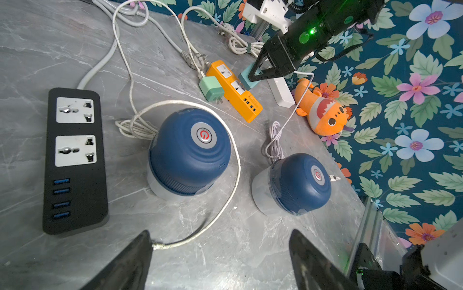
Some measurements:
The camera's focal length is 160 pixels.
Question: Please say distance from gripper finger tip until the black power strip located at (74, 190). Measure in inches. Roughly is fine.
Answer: 7 inches

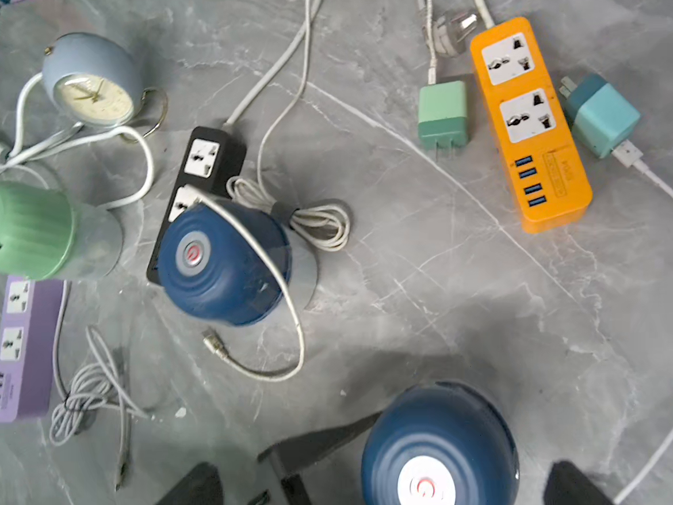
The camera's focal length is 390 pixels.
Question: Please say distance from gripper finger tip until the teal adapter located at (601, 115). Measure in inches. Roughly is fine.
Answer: 11 inches

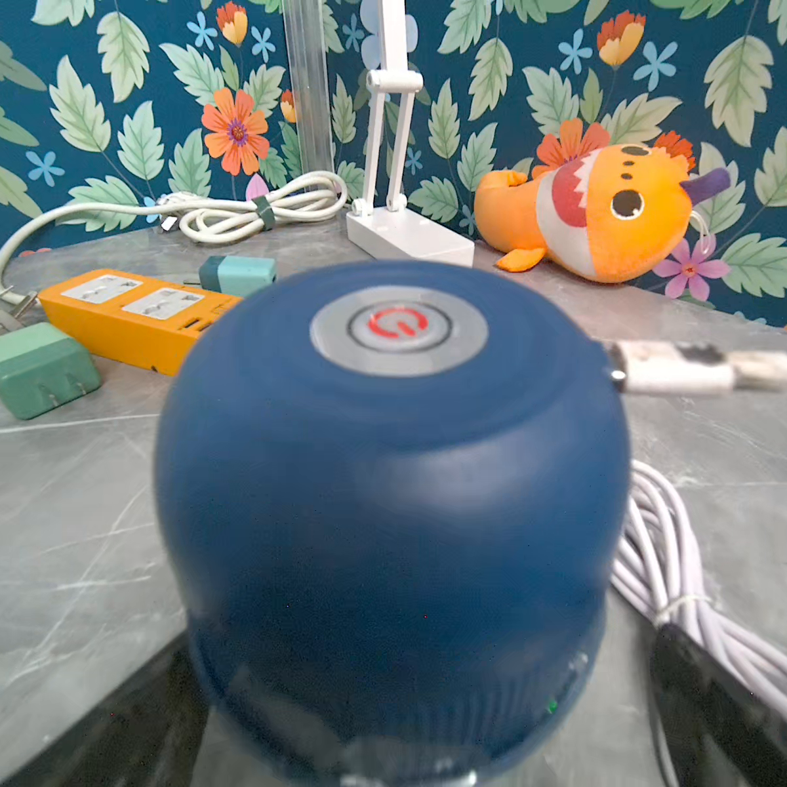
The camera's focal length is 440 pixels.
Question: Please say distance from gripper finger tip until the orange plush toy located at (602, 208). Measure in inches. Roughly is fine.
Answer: 13 inches

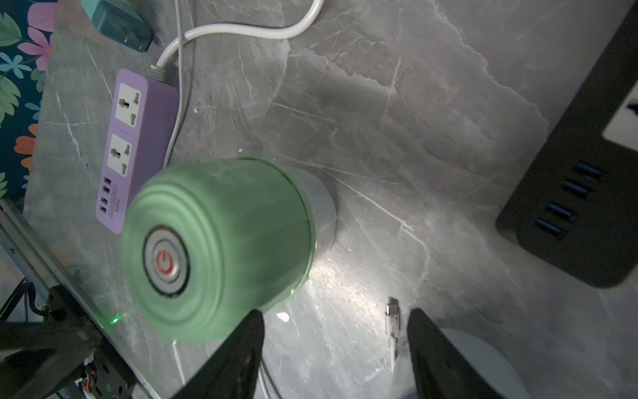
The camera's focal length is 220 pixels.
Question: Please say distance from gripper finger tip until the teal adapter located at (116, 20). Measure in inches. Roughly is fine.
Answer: 13 inches

